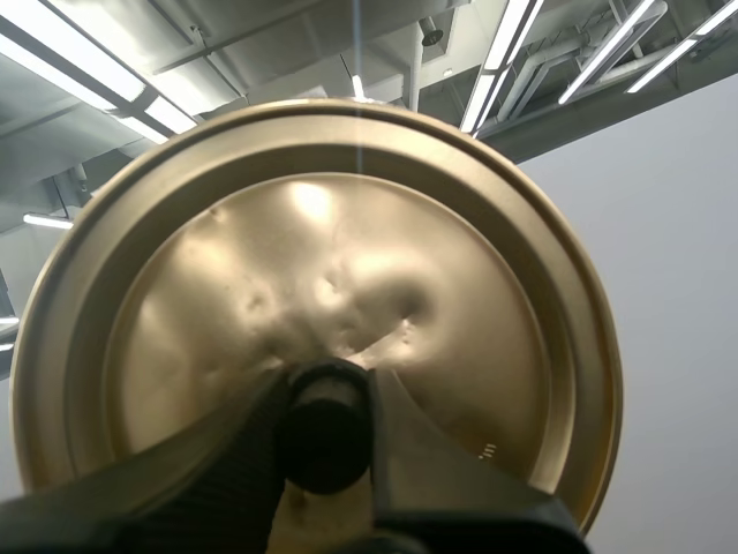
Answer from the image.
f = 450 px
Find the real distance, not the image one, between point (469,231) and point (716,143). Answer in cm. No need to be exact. About 58 centimeters
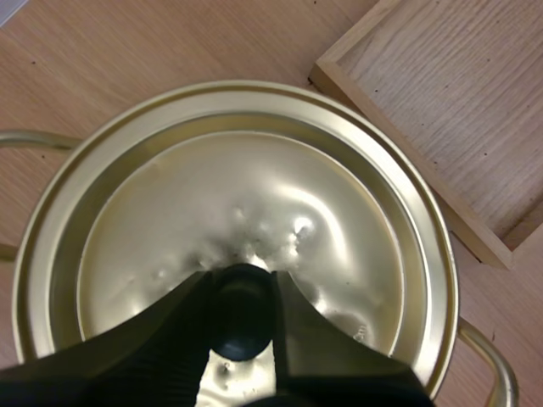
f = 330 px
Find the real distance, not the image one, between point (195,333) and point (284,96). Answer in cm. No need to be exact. About 9 centimeters
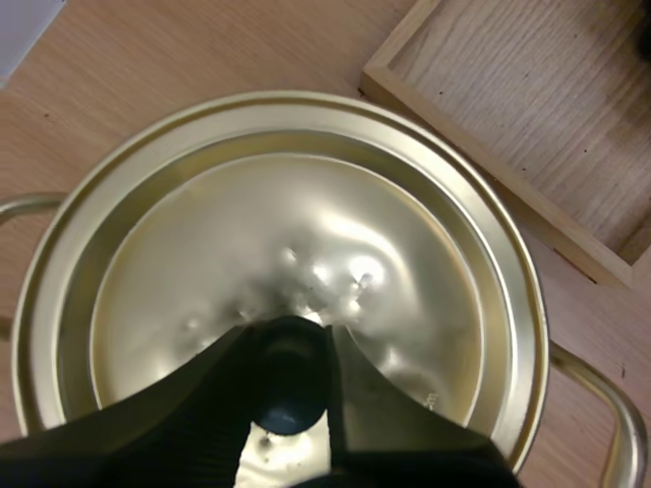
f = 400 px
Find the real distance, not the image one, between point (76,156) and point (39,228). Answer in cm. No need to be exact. About 4 centimeters
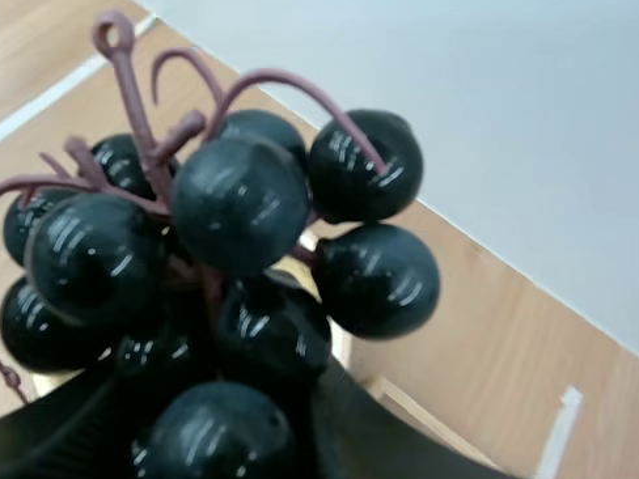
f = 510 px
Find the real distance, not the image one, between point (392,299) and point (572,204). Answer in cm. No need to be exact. About 29 centimeters
